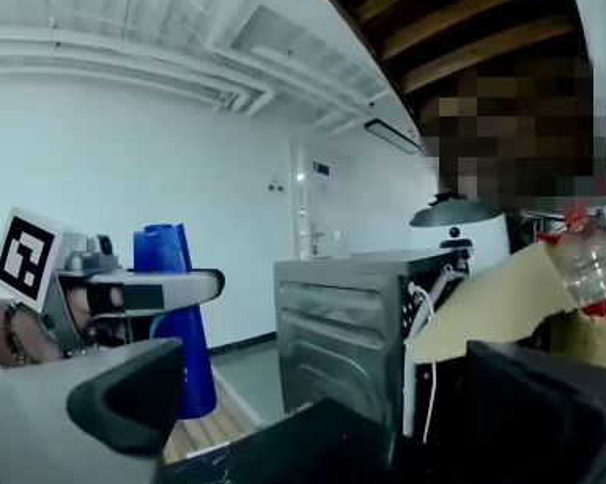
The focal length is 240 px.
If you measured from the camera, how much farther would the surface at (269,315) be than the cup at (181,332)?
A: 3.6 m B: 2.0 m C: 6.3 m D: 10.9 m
B
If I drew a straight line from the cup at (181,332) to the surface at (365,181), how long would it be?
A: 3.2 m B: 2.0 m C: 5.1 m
A
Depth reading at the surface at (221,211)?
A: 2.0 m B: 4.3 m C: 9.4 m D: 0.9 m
A
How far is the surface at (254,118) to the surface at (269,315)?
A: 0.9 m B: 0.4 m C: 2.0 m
C
